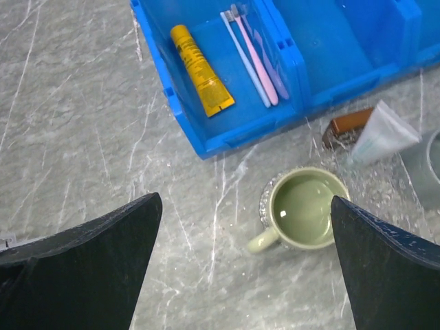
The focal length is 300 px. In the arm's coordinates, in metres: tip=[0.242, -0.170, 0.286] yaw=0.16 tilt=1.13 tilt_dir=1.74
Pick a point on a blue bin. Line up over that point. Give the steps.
Blue bin: pixel (255, 126)
Where the gripper would land: (256, 226)
Gap right in the picture ≈ -0.002 m
Gap up in the picture ≈ 0.126 m
Picture right, in the arm's axes = (cos(yaw), sin(yaw)) = (cos(0.16), sin(0.16)) = (0.987, 0.159)
Picture up, in the arm's axes = (-sin(yaw), cos(yaw)) = (-0.159, 0.987)
Move = gap right × picture right + gap up × picture up = -0.002 × (0.987, 0.159) + 0.126 × (-0.159, 0.987) = (-0.022, 0.124) m
New position = tip + move = (0.242, -0.170) + (-0.022, 0.124) = (0.220, -0.046) m
Length of the move = √((-0.022)² + 0.124²) = 0.126 m
Already lined up (within 0.02 m)? 0.126 ≥ 0.02, so no
